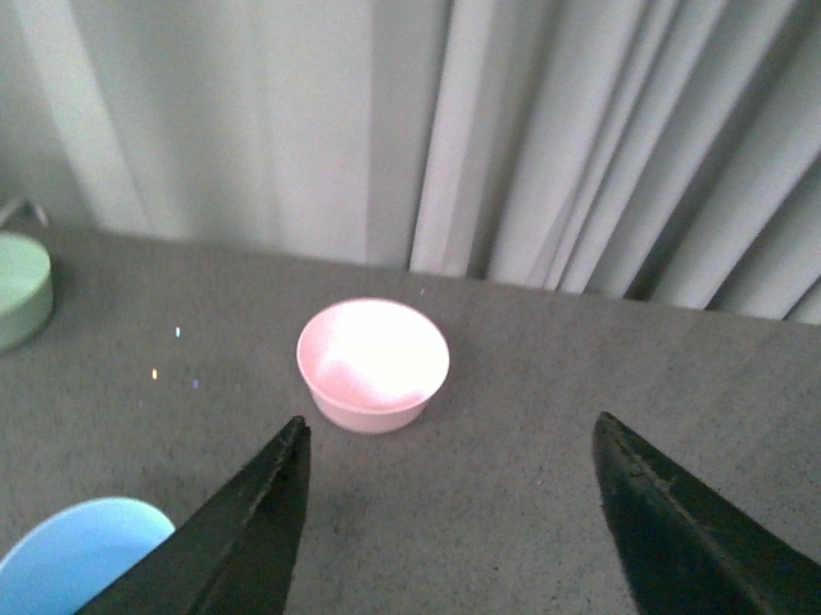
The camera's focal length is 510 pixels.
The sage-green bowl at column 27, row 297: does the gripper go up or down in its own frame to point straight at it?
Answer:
Down.
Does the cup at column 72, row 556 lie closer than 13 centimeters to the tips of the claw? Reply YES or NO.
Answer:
NO.
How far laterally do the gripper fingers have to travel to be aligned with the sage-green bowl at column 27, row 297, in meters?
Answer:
Left by 0.317 meters.
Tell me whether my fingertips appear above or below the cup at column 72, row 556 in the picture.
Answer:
Above.
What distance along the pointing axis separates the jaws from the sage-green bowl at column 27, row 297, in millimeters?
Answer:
281 millimeters.
